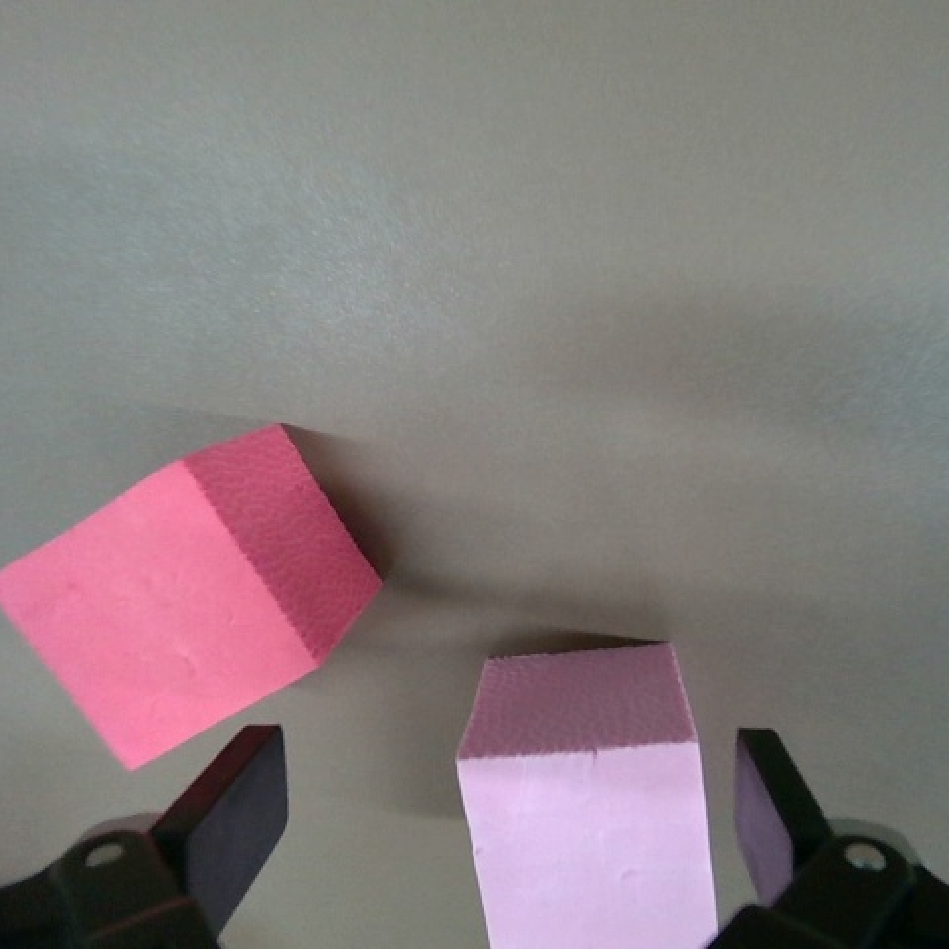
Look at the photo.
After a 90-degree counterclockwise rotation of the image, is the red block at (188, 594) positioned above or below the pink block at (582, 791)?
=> below
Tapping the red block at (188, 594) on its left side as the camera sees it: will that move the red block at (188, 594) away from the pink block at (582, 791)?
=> no
